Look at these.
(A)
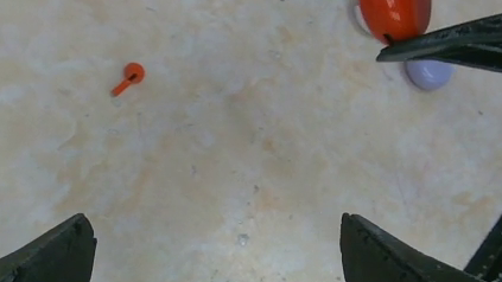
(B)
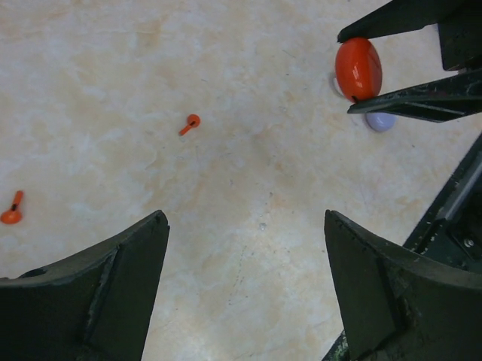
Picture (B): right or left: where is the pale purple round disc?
Right
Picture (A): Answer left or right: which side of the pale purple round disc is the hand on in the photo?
Left
